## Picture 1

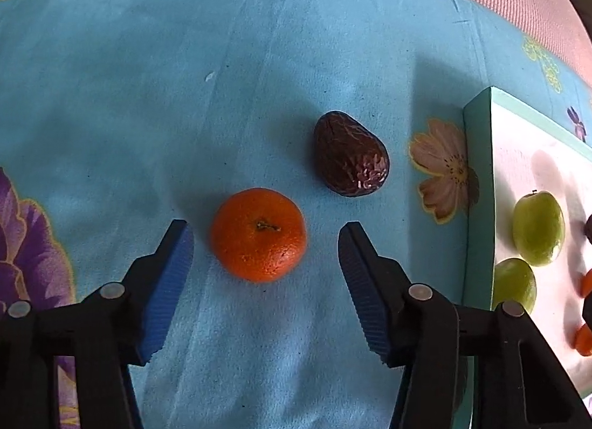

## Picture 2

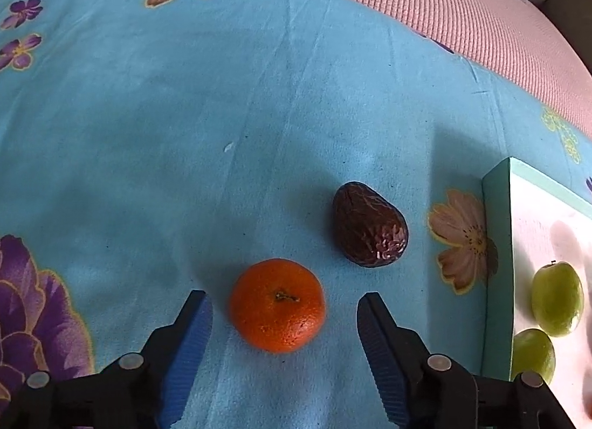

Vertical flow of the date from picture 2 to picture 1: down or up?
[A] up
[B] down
[A]
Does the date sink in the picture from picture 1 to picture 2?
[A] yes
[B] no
[A]
